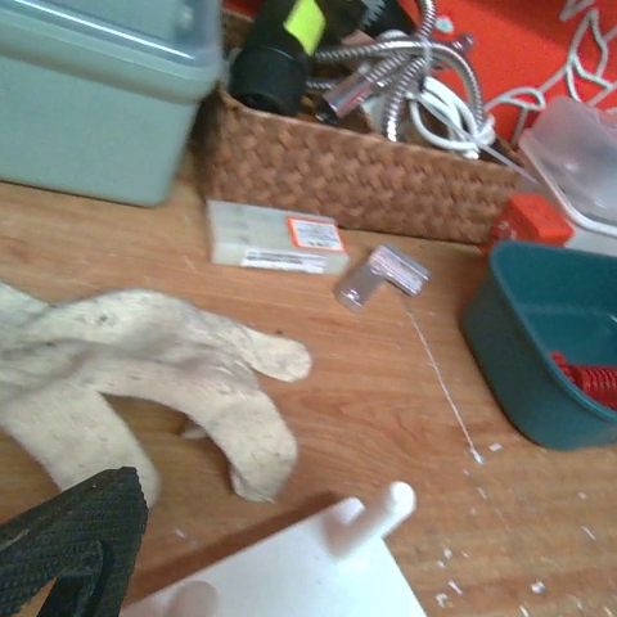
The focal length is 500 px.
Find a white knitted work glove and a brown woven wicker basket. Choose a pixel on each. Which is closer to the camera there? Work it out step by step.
White knitted work glove: pixel (40, 363), depth ≈ 22.1 cm
Brown woven wicker basket: pixel (372, 183), depth ≈ 38.3 cm
Depths: 22.1 < 38.3
Closer: white knitted work glove
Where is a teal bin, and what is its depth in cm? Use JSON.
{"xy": [599, 309], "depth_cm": 49.7}
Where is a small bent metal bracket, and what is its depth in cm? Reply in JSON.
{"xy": [388, 264], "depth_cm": 39.6}
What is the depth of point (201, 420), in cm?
20.9
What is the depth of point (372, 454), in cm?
28.6
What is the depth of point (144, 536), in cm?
21.0
